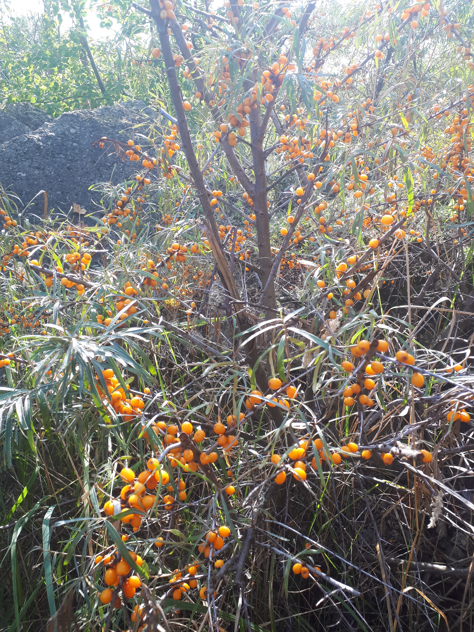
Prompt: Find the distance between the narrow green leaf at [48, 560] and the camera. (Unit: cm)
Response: 29.8

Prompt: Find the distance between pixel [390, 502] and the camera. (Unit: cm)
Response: 35.8

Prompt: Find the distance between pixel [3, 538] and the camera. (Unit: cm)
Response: 37.1

